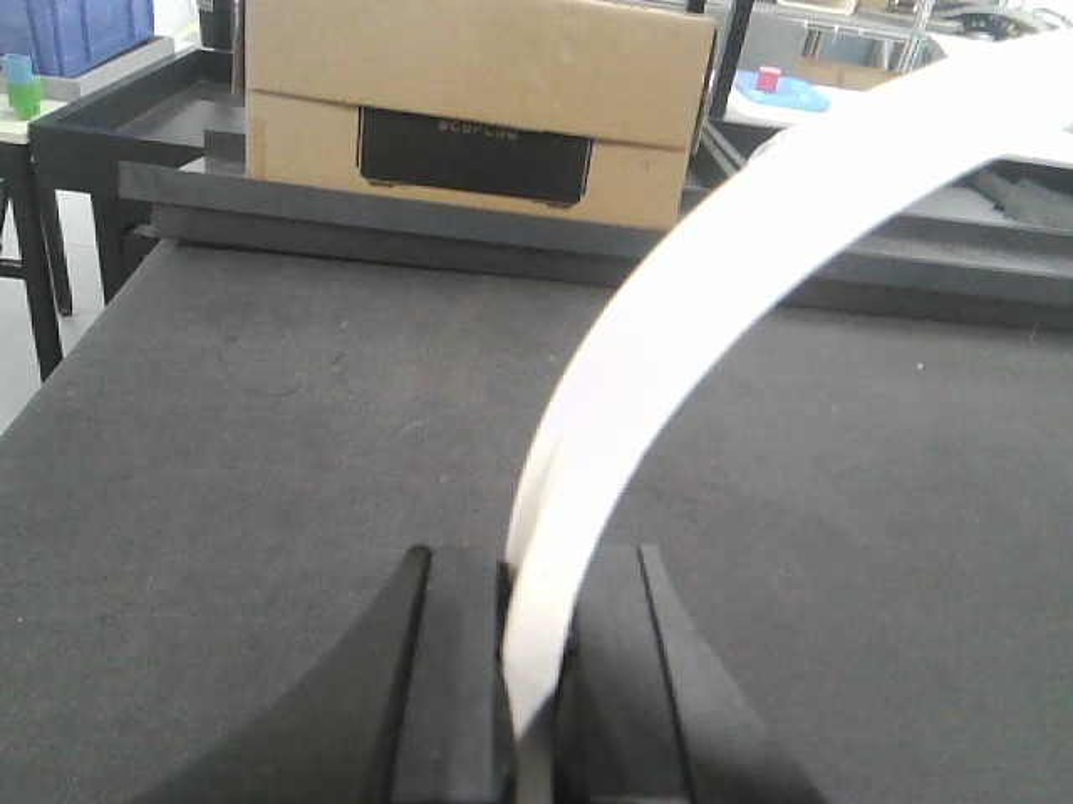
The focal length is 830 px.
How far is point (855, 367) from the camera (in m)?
0.862
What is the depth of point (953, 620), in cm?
56.1
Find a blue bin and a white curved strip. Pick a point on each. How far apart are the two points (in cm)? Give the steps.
Blue bin: pixel (76, 30), depth ≈ 137.9 cm
White curved strip: pixel (704, 285), depth ≈ 8.7 cm
Gap in the image plane ≈ 92.5 cm
Depth gap = 137.9 − 8.7 = 129.2 cm
Distance = √(gap in the image plane² + depth gap²) = √(92.5² + 129.2²) = 158.9 cm
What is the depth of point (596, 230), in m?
0.900
